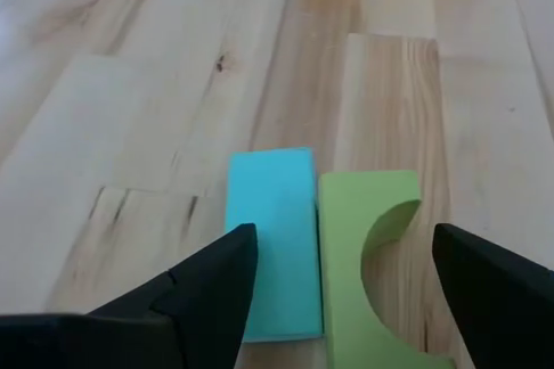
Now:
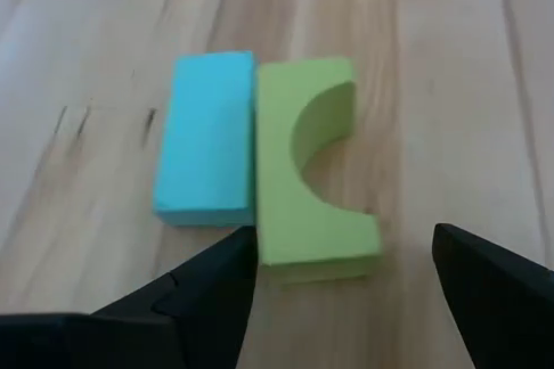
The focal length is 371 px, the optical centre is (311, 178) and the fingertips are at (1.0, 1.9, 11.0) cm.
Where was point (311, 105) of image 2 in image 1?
[379, 220]
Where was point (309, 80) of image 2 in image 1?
[377, 193]
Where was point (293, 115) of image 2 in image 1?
[363, 233]
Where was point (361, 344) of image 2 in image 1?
out of view
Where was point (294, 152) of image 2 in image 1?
[360, 269]
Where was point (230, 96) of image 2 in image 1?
[291, 196]
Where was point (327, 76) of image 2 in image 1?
[396, 192]
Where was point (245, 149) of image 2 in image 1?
[313, 265]
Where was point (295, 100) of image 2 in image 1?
[364, 215]
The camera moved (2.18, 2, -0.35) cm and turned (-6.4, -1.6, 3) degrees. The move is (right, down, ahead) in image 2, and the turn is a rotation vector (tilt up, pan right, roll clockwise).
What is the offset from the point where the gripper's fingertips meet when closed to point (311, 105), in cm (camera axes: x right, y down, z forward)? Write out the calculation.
Same point in image 1: (379, 220)
Lens distortion: small
Corrected for the turn = (379, 220) rotated by (6.4, 1.6, -3) degrees = (390, 175)
Shift in x = 390 − 311 = 79 px
Pixels from centre = 390 − 311 = 79 px
Depth = (focal length × move right − pixels from centre × move ahead) ÷ shift = (371 × 2.18 − 79 × (-0.35)) ÷ 79 = (808.78 − (-27.65)) ÷ 79 = 836.43 ÷ 79 = 10.6 cm
Right of the camera = (x − centre x) × depth ÷ focal length = (311 − 311) × 10.6 ÷ 371 = 0.0 cm
Down from the camera = (y − centre y) × depth ÷ focal length = (105 − 178) × 10.6 ÷ 371 = -2.1 cm
Offset = (right, down, depth) − fingertips = (0.0, -2.1, 10.6) − (1.0, 1.9, 11.0) = (-1.0, -4.0, -0.4) cm
Is that point where the fingertips would close? no
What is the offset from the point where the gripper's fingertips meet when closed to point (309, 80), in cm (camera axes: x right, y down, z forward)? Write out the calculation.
Same point in image 1: (377, 193)
Lens distortion: small
Corrected for the turn = (377, 193) rotated by (6.4, 1.6, -3) degrees = (388, 148)
Shift in x = 388 − 309 = 79 px
Pixels from centre = 388 − 311 = 77 px
Depth = (focal length × move right − pixels from centre × move ahead) ÷ shift = (371 × 2.18 − 77 × (-0.35)) ÷ 79 = (808.78 − (-26.95)) ÷ 79 = 835.73 ÷ 79 = 10.6 cm
Right of the camera = (x − centre x) × depth ÷ focal length = (309 − 311) × 10.6 ÷ 371 = -0.1 cm
Down from the camera = (y − centre y) × depth ÷ focal length = (80 − 178) × 10.6 ÷ 371 = -2.8 cm
Offset = (right, down, depth) − fingertips = (-0.1, -2.8, 10.6) − (1.0, 1.9, 11.0) = (-1.1, -4.7, -0.4) cm
Is that point where the fingertips would close? no
